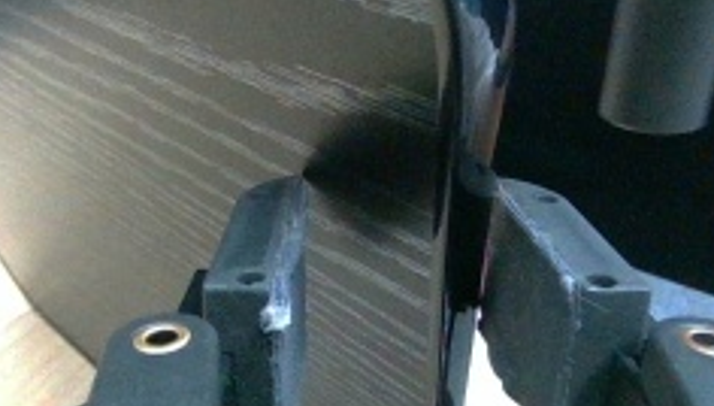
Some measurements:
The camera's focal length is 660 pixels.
Q: Give me the depth of pixel (x=667, y=22). Roughly is fine.
A: I'd estimate 0.14 meters.
Q: Camera distance of pixel (x=630, y=359)? Roughly is fine.
A: Its depth is about 0.07 meters.
Q: Say which is more distant from the camera: pixel (x=582, y=137) or pixel (x=612, y=307).
A: I'd go with pixel (x=582, y=137).
Q: Estimate the real-world distance between pixel (x=639, y=68) and pixel (x=691, y=195). Roughly is fine.
A: Best guess: 1.14 meters.
